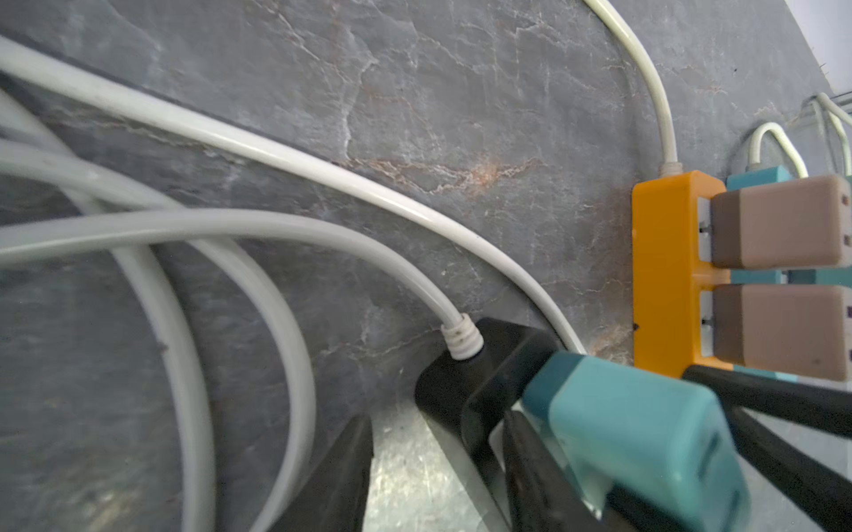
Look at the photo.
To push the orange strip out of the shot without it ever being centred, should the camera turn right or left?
left
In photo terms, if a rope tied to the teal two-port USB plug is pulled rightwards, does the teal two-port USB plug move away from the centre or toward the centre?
away from the centre
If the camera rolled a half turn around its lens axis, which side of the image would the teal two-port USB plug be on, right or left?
left
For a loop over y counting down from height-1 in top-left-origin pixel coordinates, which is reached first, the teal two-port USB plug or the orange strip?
the teal two-port USB plug
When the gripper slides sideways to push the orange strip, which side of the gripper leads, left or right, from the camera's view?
right
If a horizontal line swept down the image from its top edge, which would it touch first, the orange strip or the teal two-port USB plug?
the orange strip
